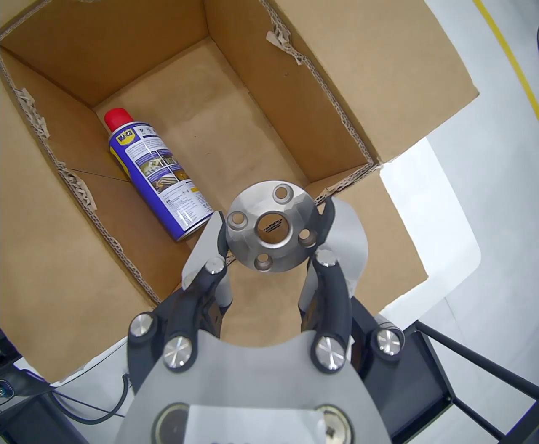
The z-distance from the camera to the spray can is 24.6cm.
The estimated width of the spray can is 6.2cm.
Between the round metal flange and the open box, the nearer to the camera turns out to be the round metal flange.
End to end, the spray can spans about 19.6cm.
